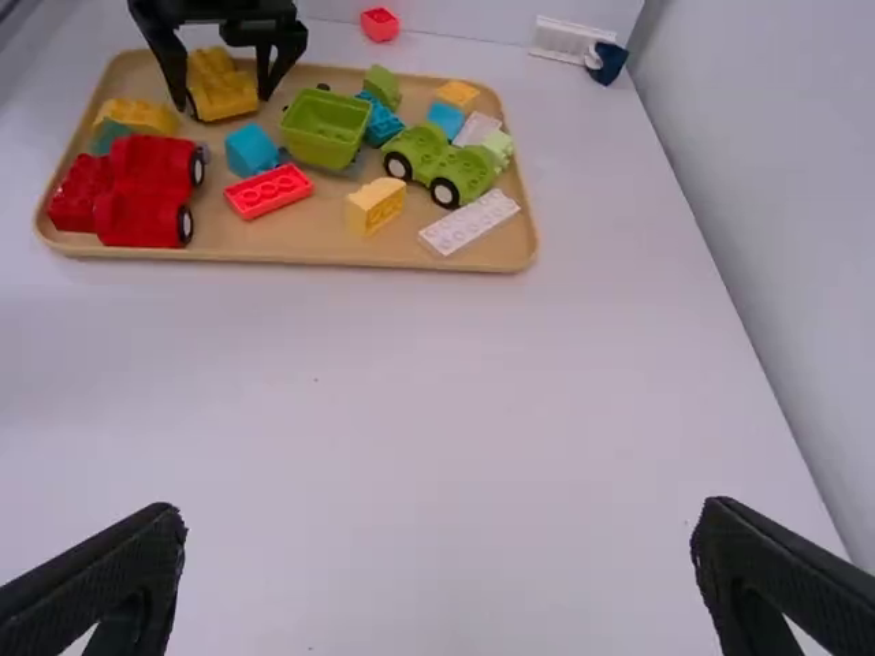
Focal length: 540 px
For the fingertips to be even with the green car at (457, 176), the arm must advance 0.397 m.
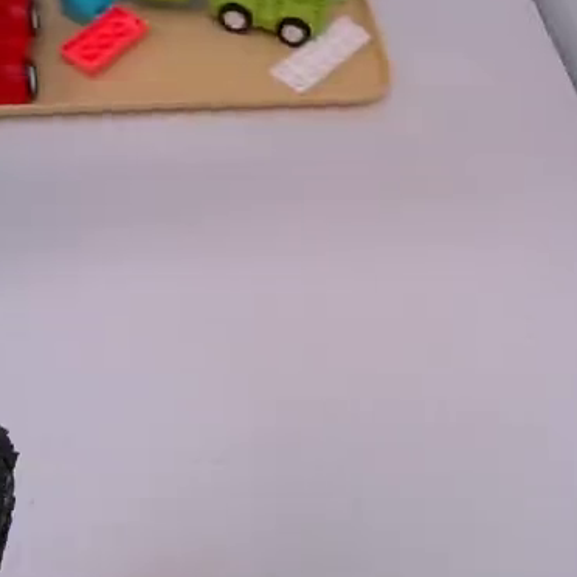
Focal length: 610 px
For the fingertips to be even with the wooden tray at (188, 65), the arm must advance 0.415 m.
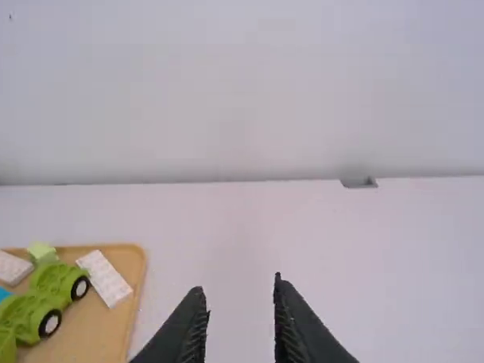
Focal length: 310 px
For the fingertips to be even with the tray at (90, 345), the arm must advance 0.147 m.
